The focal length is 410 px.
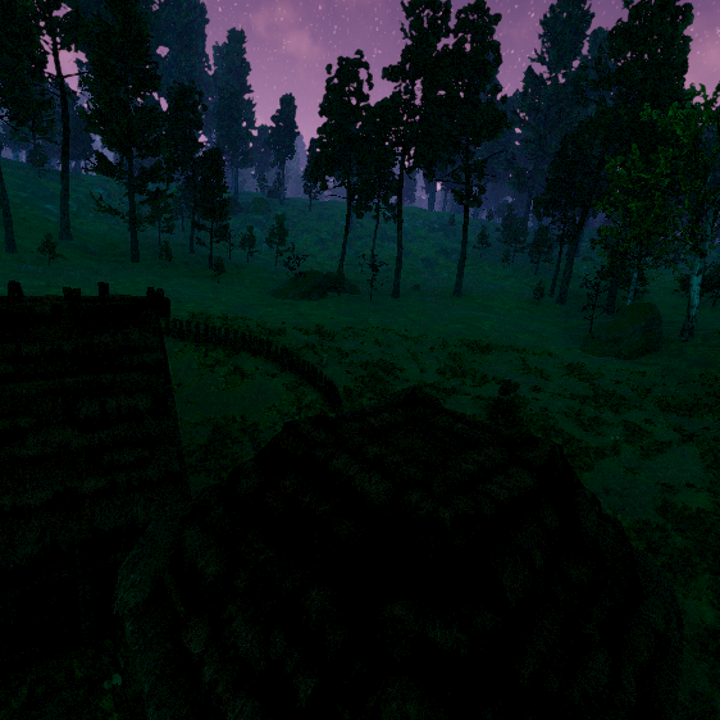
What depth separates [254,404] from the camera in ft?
76.3

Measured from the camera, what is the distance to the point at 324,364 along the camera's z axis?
26550 millimetres

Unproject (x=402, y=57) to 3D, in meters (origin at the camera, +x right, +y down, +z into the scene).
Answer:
(5.18, -36.57, 47.64)

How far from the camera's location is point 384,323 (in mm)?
41609

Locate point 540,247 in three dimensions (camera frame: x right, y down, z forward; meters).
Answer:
(32.17, -20.08, 70.96)

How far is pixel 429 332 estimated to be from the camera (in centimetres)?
3951

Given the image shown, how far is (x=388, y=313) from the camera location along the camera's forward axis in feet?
152

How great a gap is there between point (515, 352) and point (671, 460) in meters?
17.2

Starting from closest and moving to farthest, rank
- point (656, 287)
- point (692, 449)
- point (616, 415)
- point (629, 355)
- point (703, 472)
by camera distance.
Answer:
point (703, 472) < point (692, 449) < point (616, 415) < point (629, 355) < point (656, 287)

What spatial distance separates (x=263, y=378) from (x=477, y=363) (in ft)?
55.2

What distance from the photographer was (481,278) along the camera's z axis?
232 feet

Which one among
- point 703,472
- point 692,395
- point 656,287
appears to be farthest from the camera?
point 656,287

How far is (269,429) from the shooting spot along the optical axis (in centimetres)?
2173

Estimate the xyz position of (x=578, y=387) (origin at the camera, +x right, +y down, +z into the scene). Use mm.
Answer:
(15563, 1934, 28594)

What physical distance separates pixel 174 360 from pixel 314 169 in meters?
37.4

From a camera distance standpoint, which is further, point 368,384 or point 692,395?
point 692,395

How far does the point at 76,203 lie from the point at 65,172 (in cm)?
2183

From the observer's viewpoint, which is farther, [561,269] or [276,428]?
[561,269]

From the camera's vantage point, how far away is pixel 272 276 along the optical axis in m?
63.0

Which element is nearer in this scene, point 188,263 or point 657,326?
point 657,326

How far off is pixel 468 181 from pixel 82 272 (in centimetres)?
4845

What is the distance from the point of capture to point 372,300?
53.0 metres

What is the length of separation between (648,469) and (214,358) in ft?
78.3
